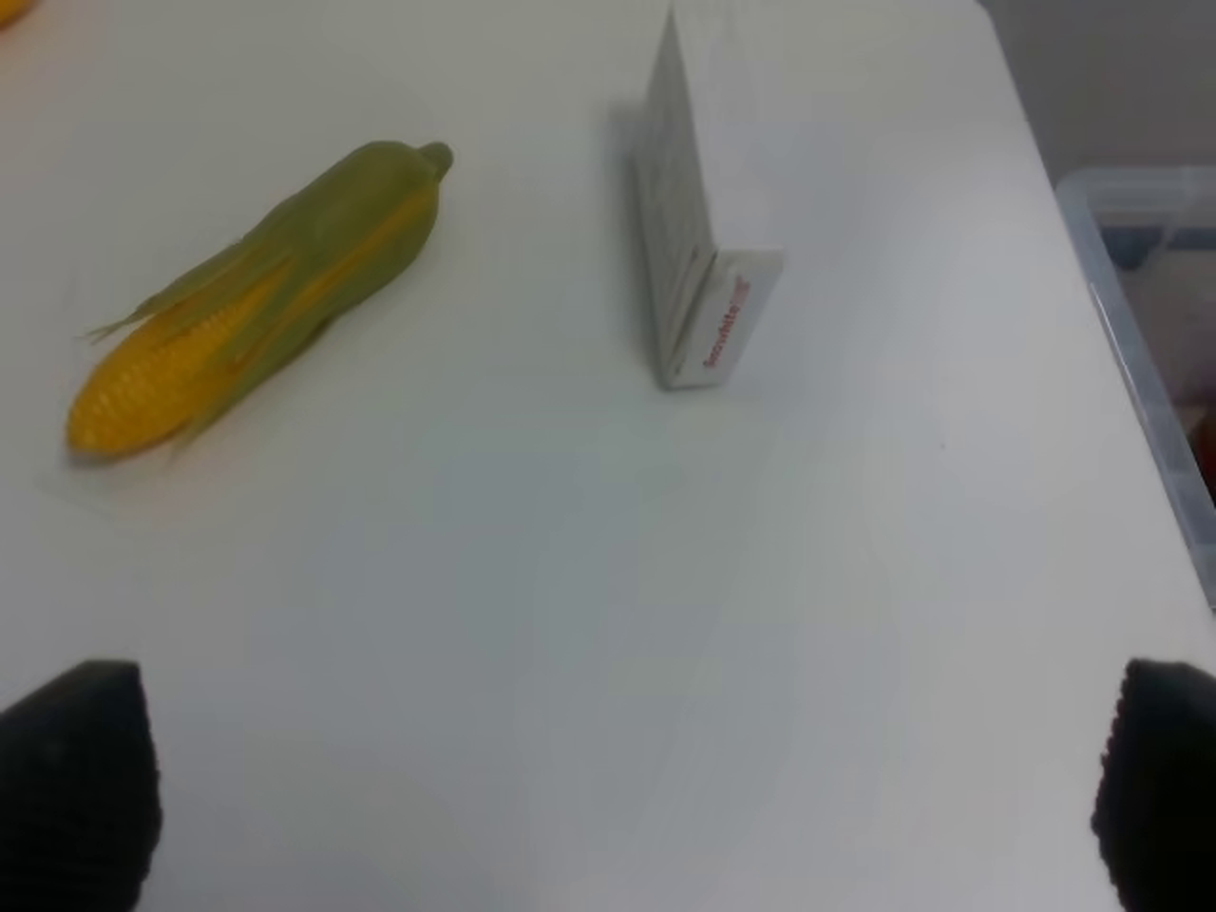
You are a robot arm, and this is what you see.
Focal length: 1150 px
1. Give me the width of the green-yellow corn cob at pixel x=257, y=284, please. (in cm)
4.7 cm, roughly.
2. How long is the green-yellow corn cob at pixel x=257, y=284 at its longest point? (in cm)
About 19.5 cm.
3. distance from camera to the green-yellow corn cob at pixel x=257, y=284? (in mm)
I'd estimate 444 mm.
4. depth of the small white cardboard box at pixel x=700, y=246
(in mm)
Roughly 438 mm from the viewpoint.
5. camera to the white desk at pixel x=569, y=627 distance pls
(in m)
I'd say 0.415 m.
